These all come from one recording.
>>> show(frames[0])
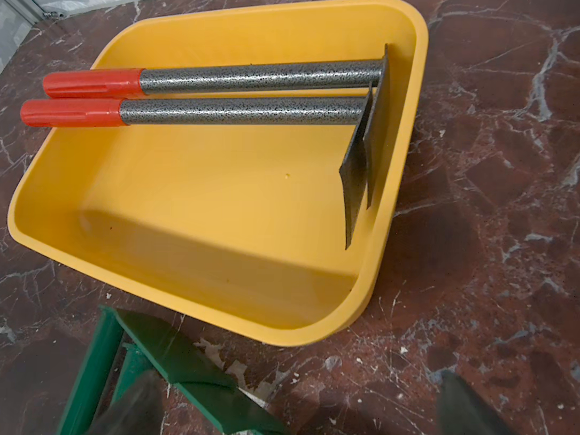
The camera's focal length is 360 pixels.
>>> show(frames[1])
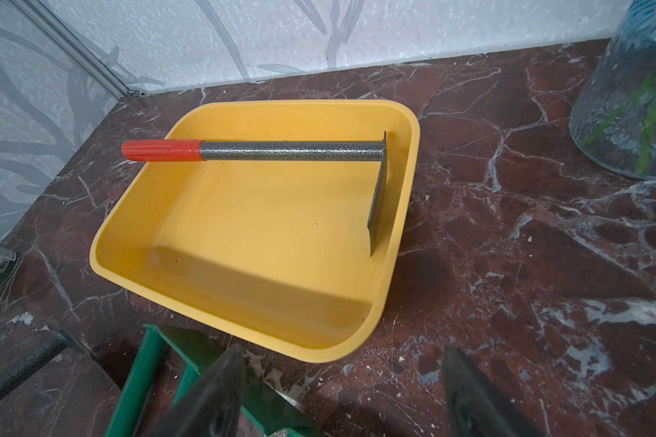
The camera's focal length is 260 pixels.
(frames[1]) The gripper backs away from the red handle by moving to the right.
